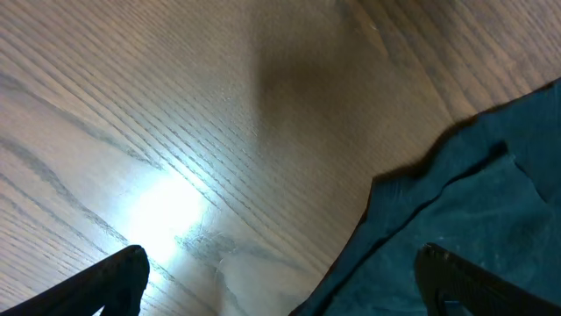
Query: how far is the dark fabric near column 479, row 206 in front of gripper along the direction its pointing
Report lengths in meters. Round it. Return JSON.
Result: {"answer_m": 0.14}
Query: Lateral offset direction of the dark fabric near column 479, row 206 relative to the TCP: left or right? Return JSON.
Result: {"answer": "right"}
